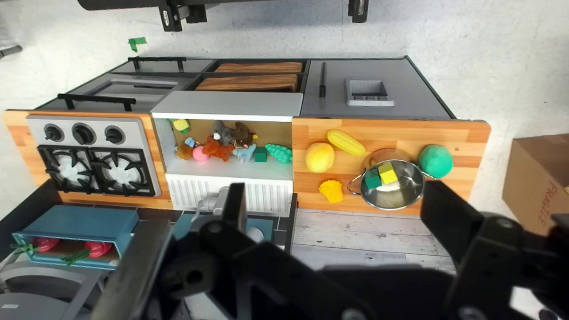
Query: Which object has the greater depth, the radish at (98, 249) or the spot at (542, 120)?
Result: the spot at (542, 120)
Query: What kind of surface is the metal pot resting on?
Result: It is resting on a light wood-look counter.
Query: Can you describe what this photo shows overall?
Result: The photo looks down on a play kitchen with a stove top, wooden counters and an open compartment full of small colourful toys. A metal pot and several toy foods sit on the right-hand counter. Dark parts of a robot or gripper cover some of the view at the bottom.
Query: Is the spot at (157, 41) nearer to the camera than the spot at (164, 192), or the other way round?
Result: the spot at (164, 192)
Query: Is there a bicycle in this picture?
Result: No, there isn't.
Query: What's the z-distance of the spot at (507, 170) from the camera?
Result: around 1.293 m
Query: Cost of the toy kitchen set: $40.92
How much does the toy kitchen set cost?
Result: The toy kitchen set costs $40.92.
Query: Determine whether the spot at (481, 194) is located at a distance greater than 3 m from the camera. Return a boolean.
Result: false
